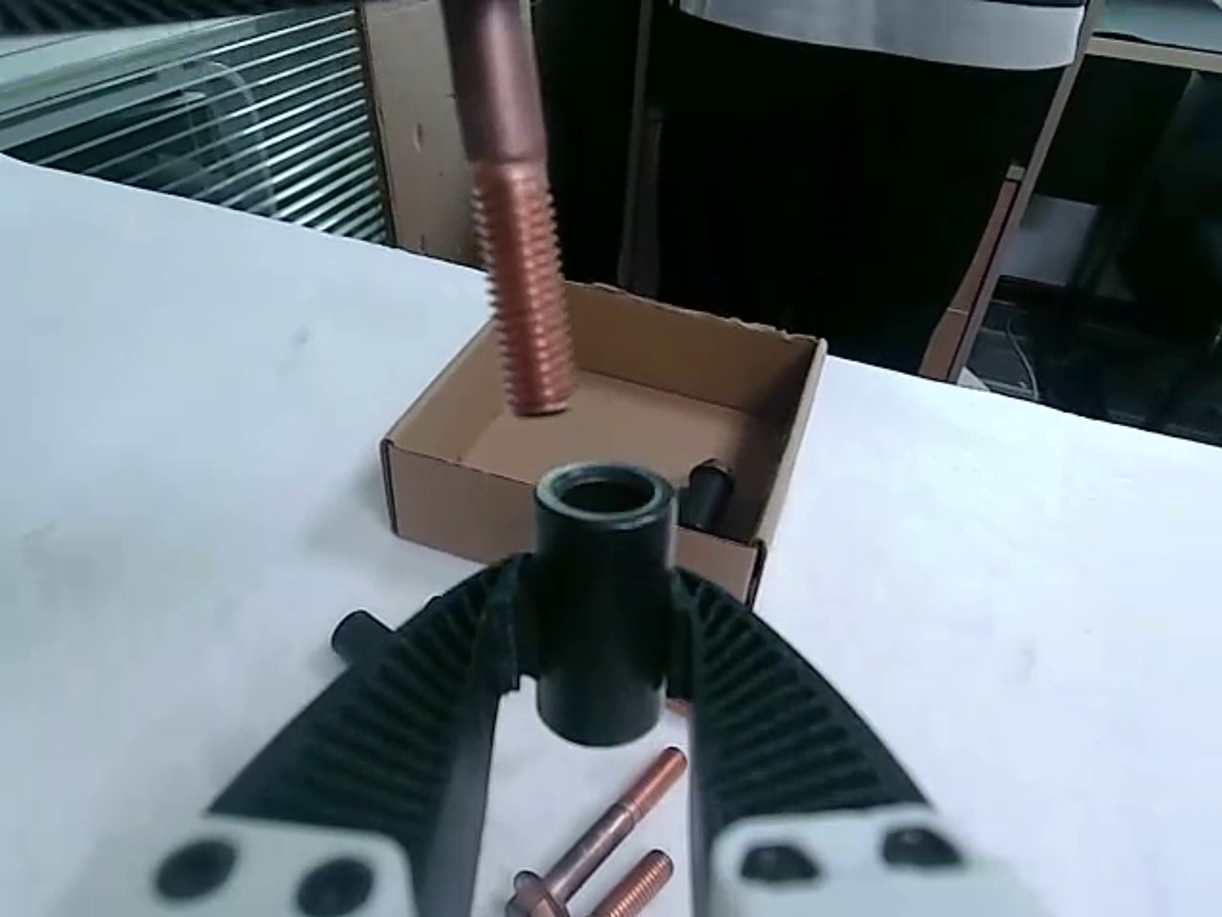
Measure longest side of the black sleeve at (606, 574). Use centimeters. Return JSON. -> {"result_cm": 4.5}
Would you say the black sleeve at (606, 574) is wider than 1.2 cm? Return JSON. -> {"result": true}
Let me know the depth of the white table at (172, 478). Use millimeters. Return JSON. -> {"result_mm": 380}
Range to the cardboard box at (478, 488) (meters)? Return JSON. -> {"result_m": 0.328}
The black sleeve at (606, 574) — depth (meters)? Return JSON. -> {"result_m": 0.124}
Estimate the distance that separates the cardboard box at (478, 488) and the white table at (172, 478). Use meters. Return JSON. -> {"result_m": 0.152}
